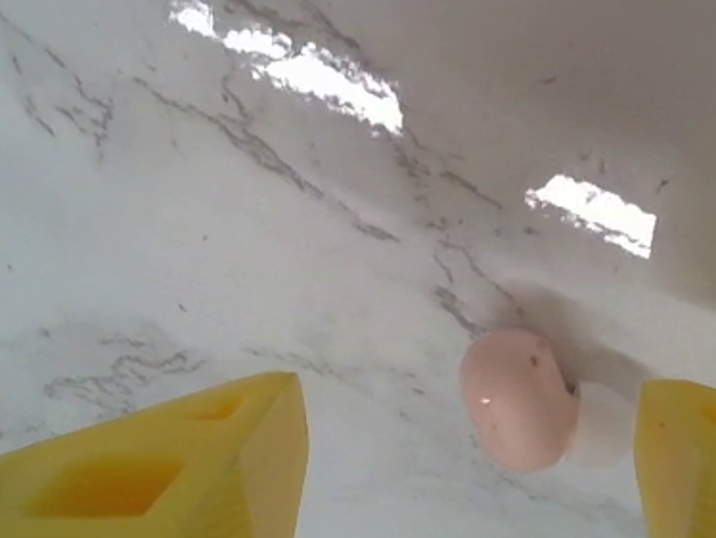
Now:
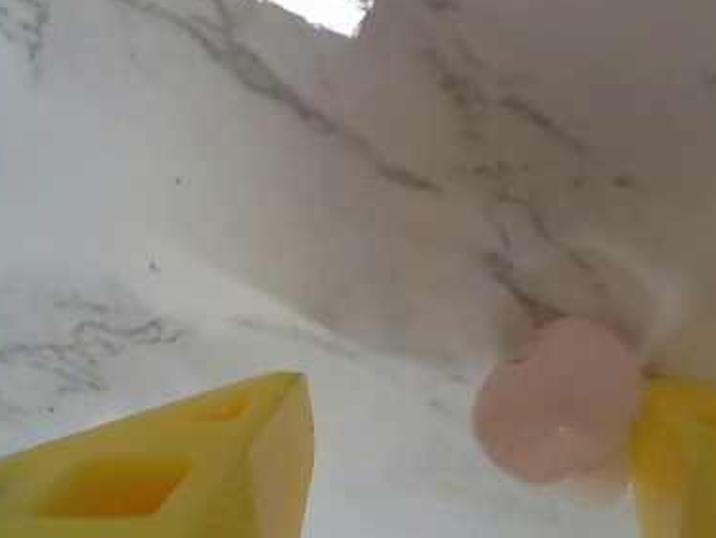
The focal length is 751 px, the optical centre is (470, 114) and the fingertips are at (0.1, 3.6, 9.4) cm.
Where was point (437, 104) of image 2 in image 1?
[395, 176]
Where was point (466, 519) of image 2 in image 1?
[433, 518]
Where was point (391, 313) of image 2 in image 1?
[367, 338]
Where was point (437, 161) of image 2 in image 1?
[397, 219]
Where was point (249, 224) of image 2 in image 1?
[258, 271]
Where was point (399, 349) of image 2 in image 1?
[374, 368]
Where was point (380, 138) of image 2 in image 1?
[355, 202]
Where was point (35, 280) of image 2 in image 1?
[84, 322]
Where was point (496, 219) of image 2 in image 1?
[442, 261]
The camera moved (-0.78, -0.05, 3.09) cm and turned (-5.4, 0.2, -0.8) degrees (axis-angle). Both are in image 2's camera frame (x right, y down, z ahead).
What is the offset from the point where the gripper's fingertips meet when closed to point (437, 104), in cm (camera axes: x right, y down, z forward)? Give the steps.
Same point in image 1: (395, 176)
Lens distortion: small
With the camera's turn undone = (395, 176) rotated by (5.4, -0.2, 0.8) degrees = (392, 104)
Shift in x = 392 - 437 = -45 px
Pixels from centre = 392 - 470 = -78 px
Depth = (focal length * move right - pixels from centre * move ahead) / shift = (751 * (-0.78) - (-78) * 3.09) / (-45) = (-585.78 - (-241.02)) / (-45) = -344.76 / (-45) = 7.7 cm
Right of the camera = (x - centre x) * depth / focal length = (437 - 470) * 7.7 / 751 = -0.3 cm
Down from the camera = (y - centre y) * depth / focal length = (104 - 114) * 7.7 / 751 = -0.1 cm
From the fingertips = (right, down, depth) - fingertips = (-0.3, -0.1, 7.7) - (0.1, 3.6, 9.4) = (-0.4, -3.7, -1.7) cm
Would the fingertips close on that exact spot? no
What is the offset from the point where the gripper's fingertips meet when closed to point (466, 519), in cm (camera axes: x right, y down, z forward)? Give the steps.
Same point in image 1: (433, 518)
Lens distortion: small
With the camera's turn undone = (433, 518) rotated by (5.4, -0.2, 0.8) degrees = (427, 430)
Shift in y = 430 - 519 = -89 px
Pixels from centre = 430 - 114 = 316 px
Depth = (focal length * move down - pixels from centre * move ahead) / shift = (751 * (-0.05) - 316 * 3.09) / (-89) = (-37.55 - 976.44) / (-89) = -1013.99 / (-89) = 11.4 cm
Right of the camera = (x - centre x) * depth / focal length = (466 - 470) * 11.4 / 751 = -0.1 cm
Down from the camera = (y - centre y) * depth / focal length = (519 - 114) * 11.4 / 751 = 6.1 cm
From the fingertips = (right, down, depth) - fingertips = (-0.1, 6.1, 11.4) - (0.1, 3.6, 9.4) = (-0.2, 2.5, 2.0) cm
Would the fingertips close on that exact spot? no
